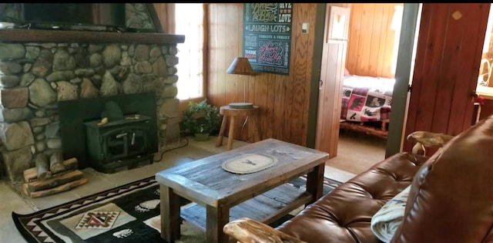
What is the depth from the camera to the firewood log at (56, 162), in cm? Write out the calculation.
Opposite edges: (57, 151), (57, 173)
True span across the view ≈ 19.2 cm
Apparent span = 173 - 151 = 22 px
Focal length ≈ 360 px
Distance = focal length × true span / apparent span = 360 × 19.2 / 22 = 314.2 cm
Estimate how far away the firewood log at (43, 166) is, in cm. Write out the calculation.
Opposite edges: (39, 153), (44, 178)
True span across the view ≈ 22.5 cm
Apparent span = √((44 - 39)² + (178 - 153)²) = 25 px
Distance = focal length × true span / apparent span = 360 × 22.5 / 25 = 324.0 cm
